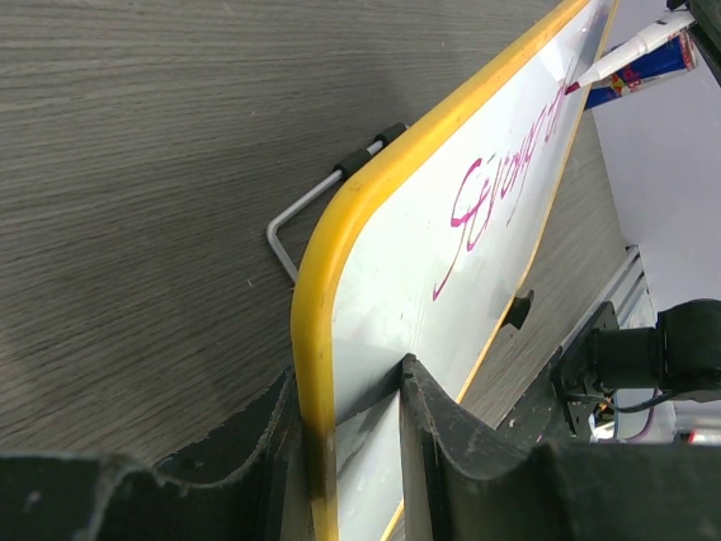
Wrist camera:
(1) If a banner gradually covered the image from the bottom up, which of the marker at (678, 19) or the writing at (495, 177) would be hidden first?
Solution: The writing
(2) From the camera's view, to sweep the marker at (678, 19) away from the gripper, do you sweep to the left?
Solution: No
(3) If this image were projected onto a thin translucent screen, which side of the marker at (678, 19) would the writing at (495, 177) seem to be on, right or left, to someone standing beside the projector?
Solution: Left
